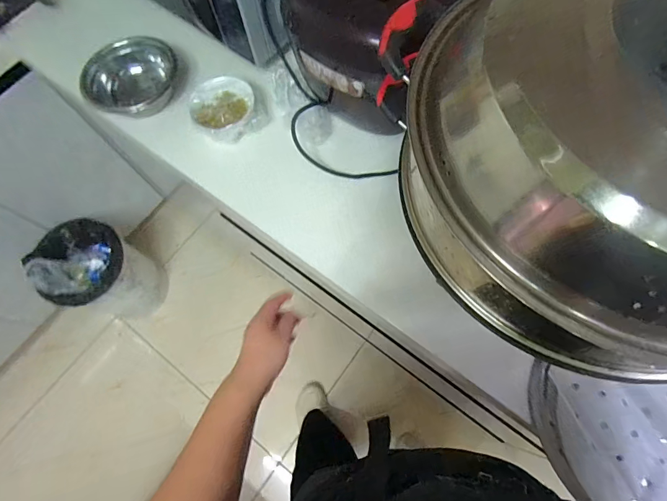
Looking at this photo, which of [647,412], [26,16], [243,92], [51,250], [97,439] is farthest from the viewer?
[97,439]

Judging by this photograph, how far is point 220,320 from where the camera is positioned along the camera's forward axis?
1.542 metres

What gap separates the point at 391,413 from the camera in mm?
1264

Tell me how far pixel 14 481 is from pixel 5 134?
1.082m

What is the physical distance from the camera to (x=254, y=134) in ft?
2.215

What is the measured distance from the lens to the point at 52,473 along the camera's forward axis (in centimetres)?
124.2

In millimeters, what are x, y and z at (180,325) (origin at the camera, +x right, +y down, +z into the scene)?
(-617, 303, 1506)

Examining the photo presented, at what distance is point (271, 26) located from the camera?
0.622m

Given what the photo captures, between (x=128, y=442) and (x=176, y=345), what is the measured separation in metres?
0.367

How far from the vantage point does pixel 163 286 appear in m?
1.487

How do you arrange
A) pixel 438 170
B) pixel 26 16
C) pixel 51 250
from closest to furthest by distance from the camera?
pixel 438 170, pixel 26 16, pixel 51 250

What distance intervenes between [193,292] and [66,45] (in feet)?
3.012

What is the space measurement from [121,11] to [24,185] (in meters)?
0.583

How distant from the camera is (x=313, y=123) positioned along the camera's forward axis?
63.8 centimetres

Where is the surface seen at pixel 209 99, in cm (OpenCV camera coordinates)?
(-21.4, -26.1, 64.7)

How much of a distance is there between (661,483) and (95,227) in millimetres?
1366

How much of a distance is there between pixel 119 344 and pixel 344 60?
135.5 cm

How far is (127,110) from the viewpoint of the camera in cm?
67.9

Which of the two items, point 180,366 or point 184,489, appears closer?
point 184,489

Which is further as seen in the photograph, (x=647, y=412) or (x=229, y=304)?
(x=229, y=304)

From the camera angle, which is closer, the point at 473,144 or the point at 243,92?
the point at 473,144

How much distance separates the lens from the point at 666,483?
451 mm

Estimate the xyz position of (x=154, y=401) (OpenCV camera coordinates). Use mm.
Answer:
(-687, 580, 1439)
